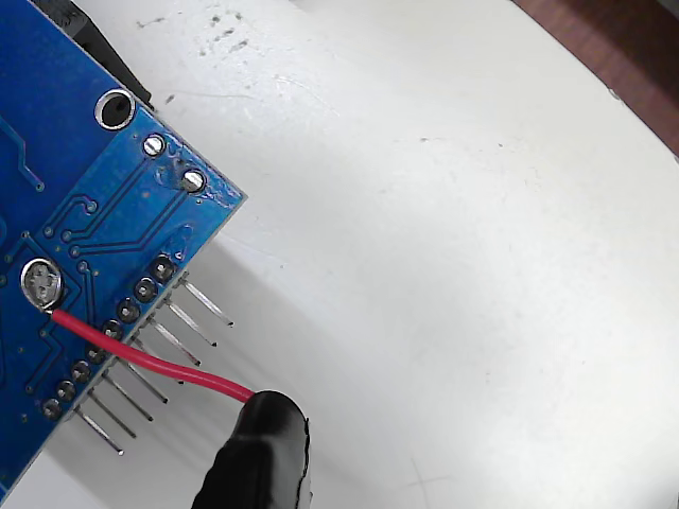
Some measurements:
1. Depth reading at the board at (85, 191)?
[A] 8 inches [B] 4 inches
B
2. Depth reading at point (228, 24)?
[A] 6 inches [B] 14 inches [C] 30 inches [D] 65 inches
A
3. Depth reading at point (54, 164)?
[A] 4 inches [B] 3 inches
A
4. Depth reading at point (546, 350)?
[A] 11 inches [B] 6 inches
B
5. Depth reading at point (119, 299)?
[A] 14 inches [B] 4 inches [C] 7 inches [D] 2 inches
B
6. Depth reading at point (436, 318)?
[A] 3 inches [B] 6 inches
B
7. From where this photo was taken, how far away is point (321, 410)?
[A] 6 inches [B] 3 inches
A
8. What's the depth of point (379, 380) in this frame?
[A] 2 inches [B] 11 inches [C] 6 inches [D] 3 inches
C
